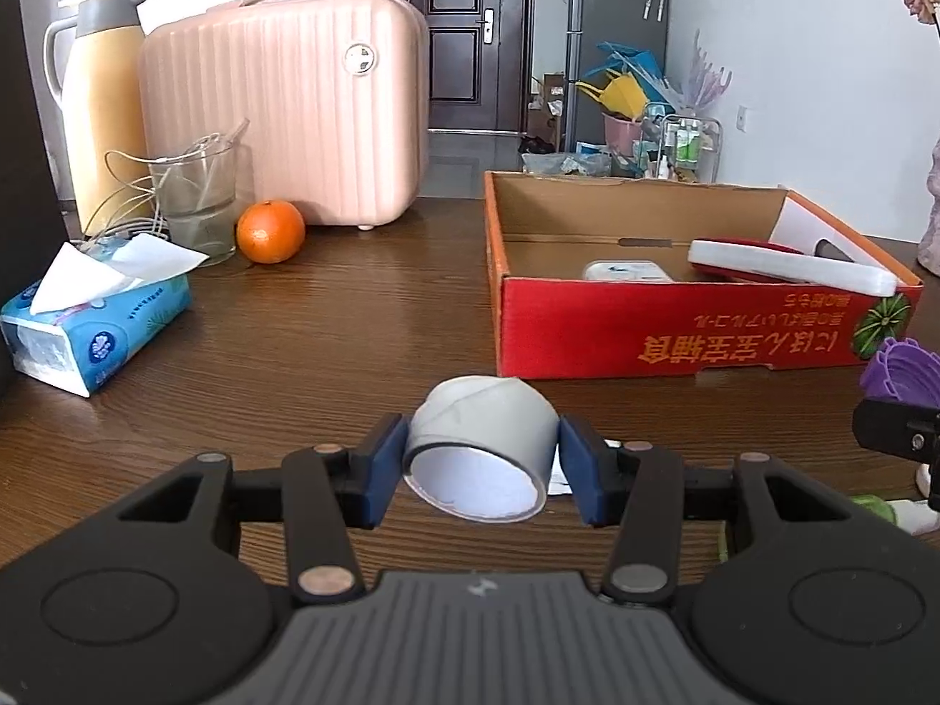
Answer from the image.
Q: Sweeping across the image from its right edge, which of the grey tape roll or the tissue pack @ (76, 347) would the gripper draw level with first?
A: The grey tape roll.
Q: Which half of a mirrored copy of this photo contains the tissue pack, left or right?
A: Right.
Q: Going by the picture, should the pink suitcase @ (322, 66) be shifted right or left to make it less off-centre?
A: Right.
Q: Should the photographer's focus distance for the grey tape roll be set nearer or farther compared with that for the tissue pack?
A: Nearer.
Q: Assuming the grey tape roll and the tissue pack were identical in real size, which would cover fewer pixels, the grey tape roll or the tissue pack?
A: The tissue pack.
Q: If this photo were flipped left to right, which half would the part of the pink suitcase @ (322, 66) appear in, right or left?
A: Right.
